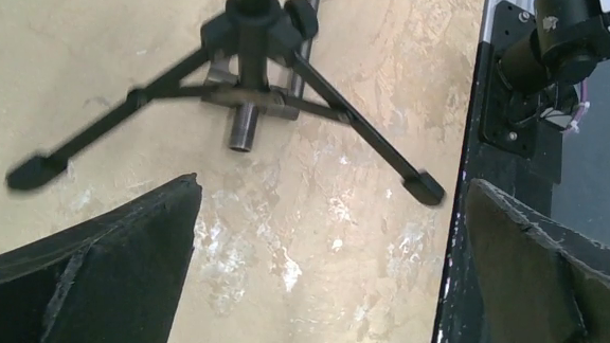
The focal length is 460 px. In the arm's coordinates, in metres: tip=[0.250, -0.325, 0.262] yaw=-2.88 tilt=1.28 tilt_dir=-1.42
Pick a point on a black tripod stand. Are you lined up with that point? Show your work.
Black tripod stand: pixel (262, 30)
Where the gripper would land, going straight down: (237, 261)
Gap right in the picture ≈ -0.025 m, ignoring height (the point only appears right of the landing spot because of the viewpoint)
Gap up in the picture ≈ 0.073 m
Picture right, in the arm's axes = (cos(yaw), sin(yaw)) = (cos(-2.88), sin(-2.88)) = (-0.966, -0.259)
Picture up, in the arm's axes = (-sin(yaw), cos(yaw)) = (0.259, -0.966)
Move = gap right · picture right + gap up · picture up = -0.025 · (-0.966, -0.259) + 0.073 · (0.259, -0.966) = (0.043, -0.064) m
Target = tip + move = (0.250, -0.325) + (0.043, -0.064) = (0.293, -0.389) m
Distance to move = √(0.043² + (-0.064)²) = 0.077 m
Lined up (within 0.02 m)? 0.077 ≥ 0.02, so no
